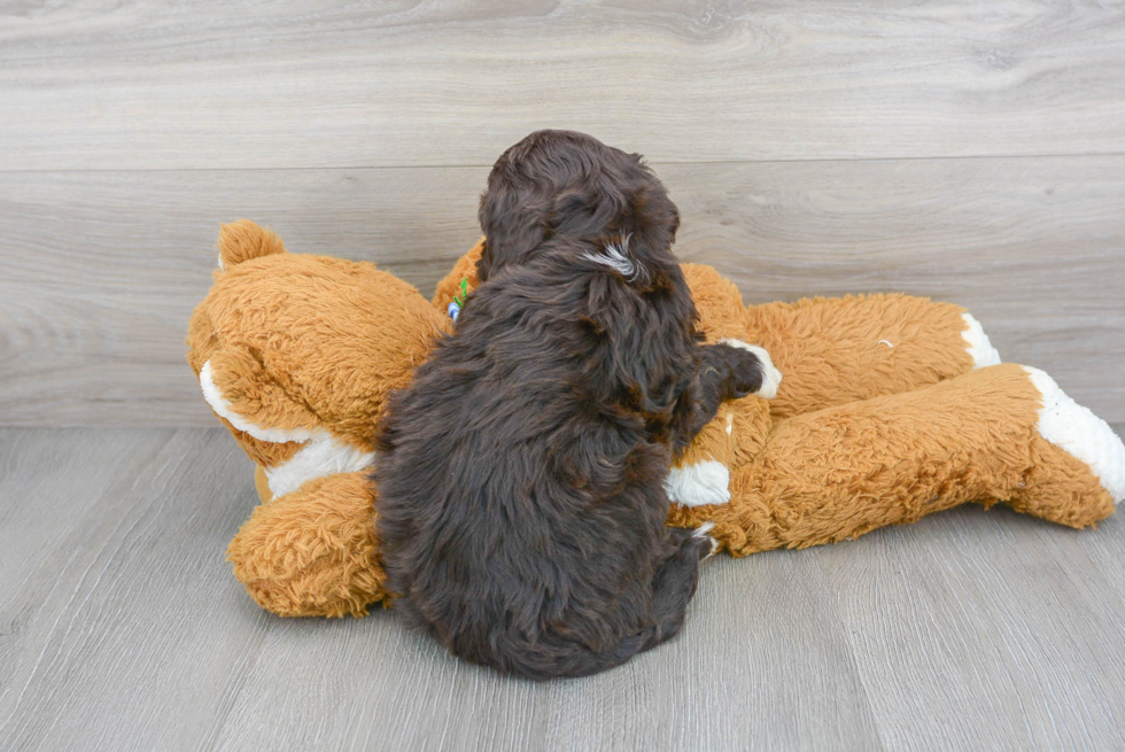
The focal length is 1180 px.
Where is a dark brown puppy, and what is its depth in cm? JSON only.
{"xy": [557, 425], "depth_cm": 62.7}
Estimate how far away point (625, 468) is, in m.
0.64
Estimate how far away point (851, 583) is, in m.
0.73
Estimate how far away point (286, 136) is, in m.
0.83
